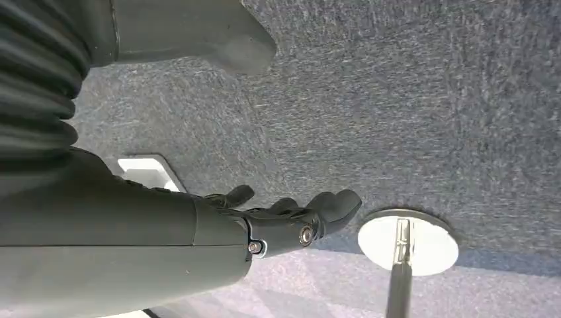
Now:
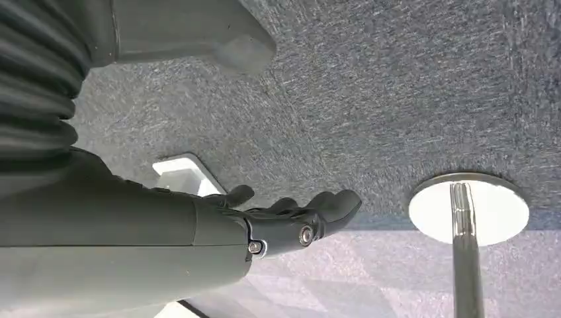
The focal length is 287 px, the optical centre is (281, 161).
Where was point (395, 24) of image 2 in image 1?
[360, 74]
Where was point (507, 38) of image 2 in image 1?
[450, 103]
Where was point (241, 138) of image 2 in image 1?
[210, 149]
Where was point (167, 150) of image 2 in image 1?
[135, 148]
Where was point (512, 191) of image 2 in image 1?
[446, 231]
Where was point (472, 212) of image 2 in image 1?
[412, 245]
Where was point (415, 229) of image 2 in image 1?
[362, 254]
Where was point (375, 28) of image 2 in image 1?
[343, 74]
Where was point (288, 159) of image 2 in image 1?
[253, 175]
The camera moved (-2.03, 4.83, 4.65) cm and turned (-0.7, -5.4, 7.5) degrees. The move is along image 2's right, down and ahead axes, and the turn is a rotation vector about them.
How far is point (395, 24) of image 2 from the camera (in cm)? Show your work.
In image 1: (360, 74)
Lens distortion: small
Without the rotation = (360, 74) rotated by (0.7, 5.4, -7.5) degrees = (377, 56)
Parallax in y = 56 − 24 = 32 px
Pixels from centre = 56 − 161 = -105 px
Depth = (focal length × move down − pixels from centre × move ahead) ÷ parallax = (287 × 4.83 − (-105) × 4.65) ÷ 32 = (1386.21 − (-488.25)) ÷ 32 = 1874.46 ÷ 32 = 58.6 cm
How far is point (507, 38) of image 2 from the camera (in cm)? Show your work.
In image 1: (450, 103)
Lens distortion: small
Without the rotation = (450, 103) rotated by (0.7, 5.4, -7.5) degrees = (479, 71)
Parallax in y = 71 − 38 = 33 px
Pixels from centre = 71 − 161 = -90 px
Depth = (focal length × move down − pixels from centre × move ahead) ÷ parallax = (287 × 4.83 − (-90) × 4.65) ÷ 33 = (1386.21 − (-418.5)) ÷ 33 = 1804.71 ÷ 33 = 54.7 cm
